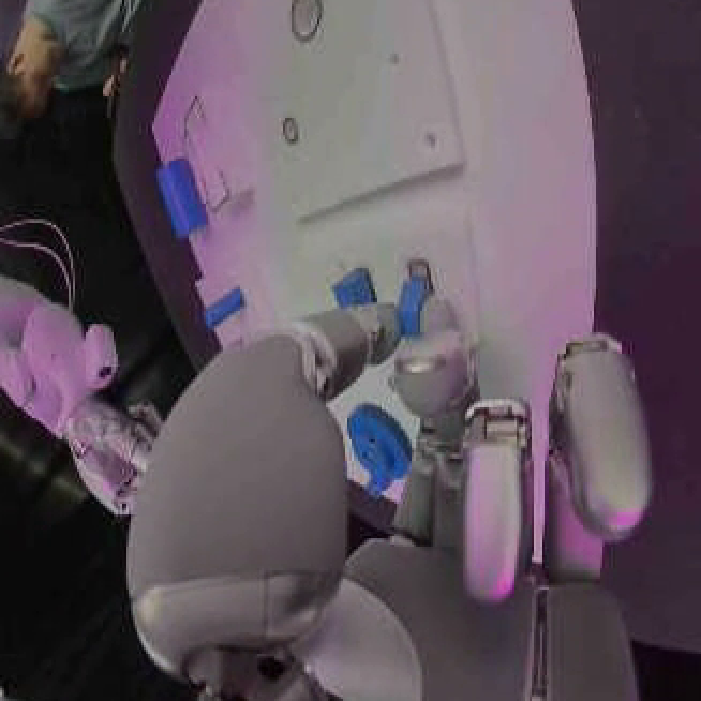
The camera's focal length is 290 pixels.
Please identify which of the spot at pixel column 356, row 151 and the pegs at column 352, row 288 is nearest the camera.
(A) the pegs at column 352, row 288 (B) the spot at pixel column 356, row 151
(B)
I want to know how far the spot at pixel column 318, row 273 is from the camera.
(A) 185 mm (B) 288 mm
(A)
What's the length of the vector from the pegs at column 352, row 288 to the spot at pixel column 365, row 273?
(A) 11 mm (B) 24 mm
(A)
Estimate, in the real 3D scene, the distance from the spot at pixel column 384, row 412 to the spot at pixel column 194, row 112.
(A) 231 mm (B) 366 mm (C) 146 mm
(A)
